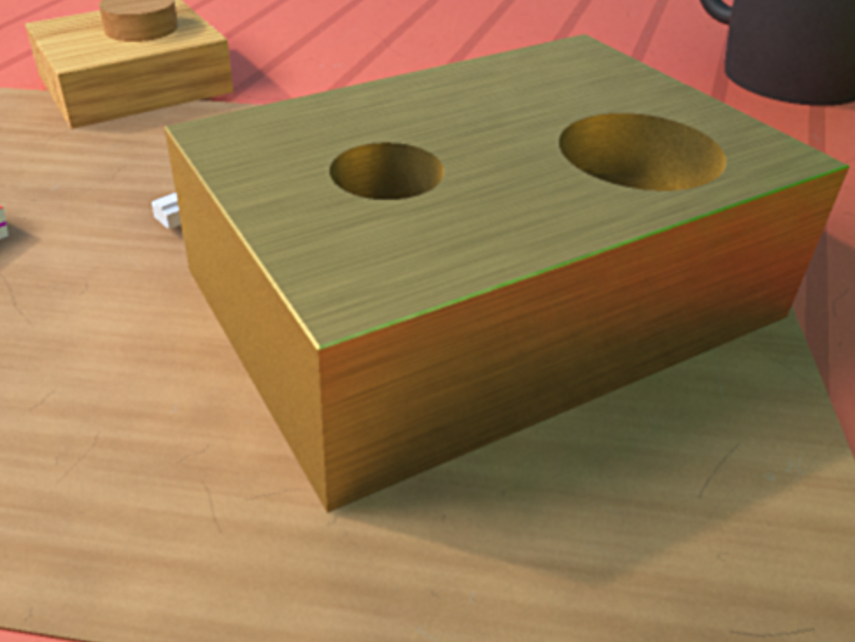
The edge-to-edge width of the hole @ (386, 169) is 3 centimeters.
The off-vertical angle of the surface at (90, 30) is 90°.
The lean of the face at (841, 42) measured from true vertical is 6°.
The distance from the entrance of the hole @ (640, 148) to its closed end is 2 centimeters.
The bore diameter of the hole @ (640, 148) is 5 centimeters.
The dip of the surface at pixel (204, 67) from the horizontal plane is 90°.
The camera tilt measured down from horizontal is 40°.
